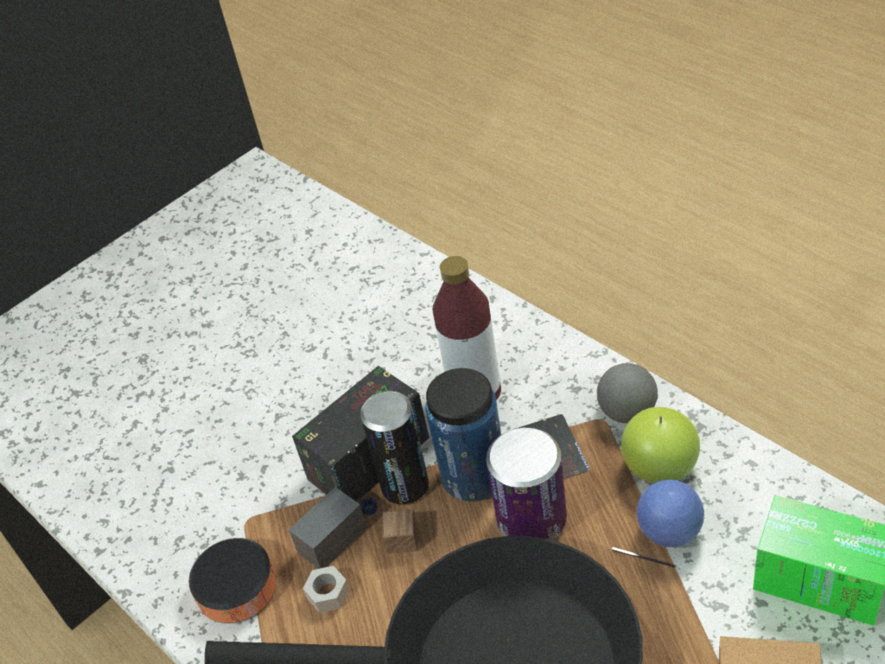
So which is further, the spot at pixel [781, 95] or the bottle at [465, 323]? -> spot at pixel [781, 95]
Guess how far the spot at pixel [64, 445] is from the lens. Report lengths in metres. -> 1.38
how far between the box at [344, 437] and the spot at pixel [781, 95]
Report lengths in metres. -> 1.84
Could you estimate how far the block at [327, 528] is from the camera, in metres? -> 1.20
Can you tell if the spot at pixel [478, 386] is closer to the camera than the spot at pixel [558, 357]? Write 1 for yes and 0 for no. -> 1
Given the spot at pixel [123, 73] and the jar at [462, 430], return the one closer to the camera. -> jar at [462, 430]
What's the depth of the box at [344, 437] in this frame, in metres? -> 1.23
